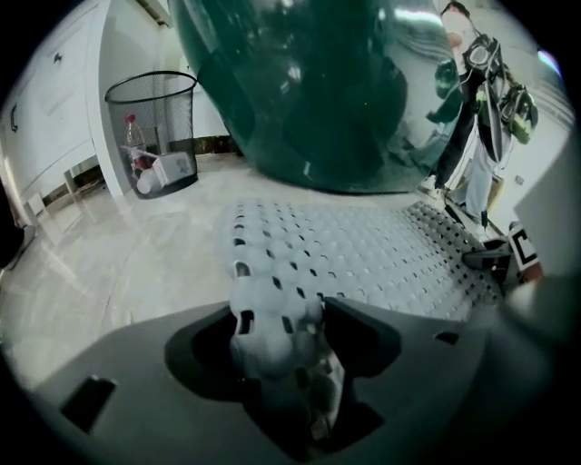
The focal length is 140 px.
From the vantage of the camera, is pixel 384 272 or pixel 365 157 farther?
pixel 365 157

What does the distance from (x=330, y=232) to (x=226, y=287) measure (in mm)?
133

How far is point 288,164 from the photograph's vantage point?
304mm

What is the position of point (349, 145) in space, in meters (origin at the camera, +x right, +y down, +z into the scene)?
(0.119, -0.179, 0.240)

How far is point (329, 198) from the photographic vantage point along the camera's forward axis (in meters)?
0.33

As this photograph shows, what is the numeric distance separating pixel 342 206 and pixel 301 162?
0.440 ft

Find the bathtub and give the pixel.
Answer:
[300,92]

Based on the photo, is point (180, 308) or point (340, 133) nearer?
point (180, 308)

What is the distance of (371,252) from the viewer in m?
0.15

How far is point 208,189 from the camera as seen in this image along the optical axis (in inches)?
11.81

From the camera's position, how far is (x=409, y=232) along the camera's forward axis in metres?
0.21

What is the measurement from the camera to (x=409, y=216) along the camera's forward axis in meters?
0.31

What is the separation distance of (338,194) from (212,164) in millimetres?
503

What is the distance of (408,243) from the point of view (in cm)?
18.5

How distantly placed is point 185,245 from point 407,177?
0.61m

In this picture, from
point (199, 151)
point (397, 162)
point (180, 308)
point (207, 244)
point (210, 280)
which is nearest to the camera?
point (180, 308)

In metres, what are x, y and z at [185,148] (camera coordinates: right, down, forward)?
(-0.283, -0.227, 0.280)

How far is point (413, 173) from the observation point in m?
0.36
